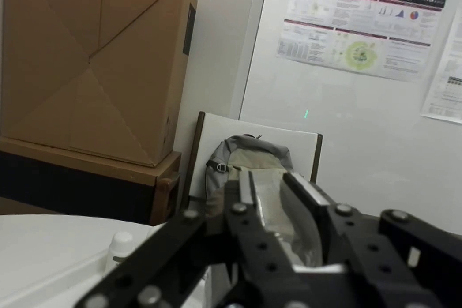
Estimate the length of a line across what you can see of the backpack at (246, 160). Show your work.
Real size ≈ 27.8 cm
Edge pixels: (206, 171), (288, 150)
Size in pixels = √((288 − 206)² + (171 − 150)²) = 85 px
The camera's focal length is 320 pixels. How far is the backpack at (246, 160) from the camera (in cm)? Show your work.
Distance = focal length × real size / size in pixels = 320 × 27.8 / 85 = 104.7 cm
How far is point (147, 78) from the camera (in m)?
0.875
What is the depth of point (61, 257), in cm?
52.3
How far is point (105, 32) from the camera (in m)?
0.858
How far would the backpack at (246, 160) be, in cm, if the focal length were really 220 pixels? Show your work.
Distance = focal length × real size / size in pixels = 220 × 27.8 / 85 = 72.0 cm
